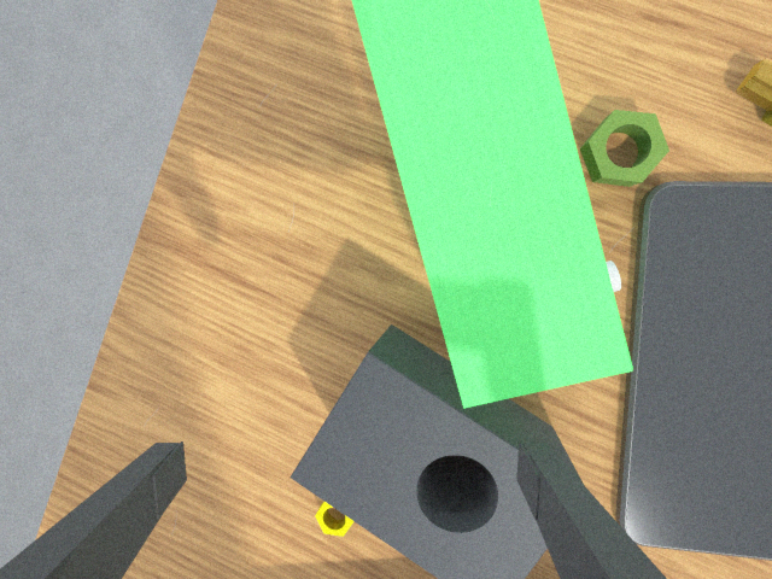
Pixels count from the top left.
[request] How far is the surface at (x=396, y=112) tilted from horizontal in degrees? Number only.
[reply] 0
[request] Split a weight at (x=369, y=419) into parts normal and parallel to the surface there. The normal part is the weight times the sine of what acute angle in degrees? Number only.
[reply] 90
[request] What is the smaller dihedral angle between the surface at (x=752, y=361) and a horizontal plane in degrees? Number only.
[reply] 0
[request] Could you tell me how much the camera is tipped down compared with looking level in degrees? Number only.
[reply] 80
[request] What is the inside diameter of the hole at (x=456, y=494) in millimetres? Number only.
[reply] 27
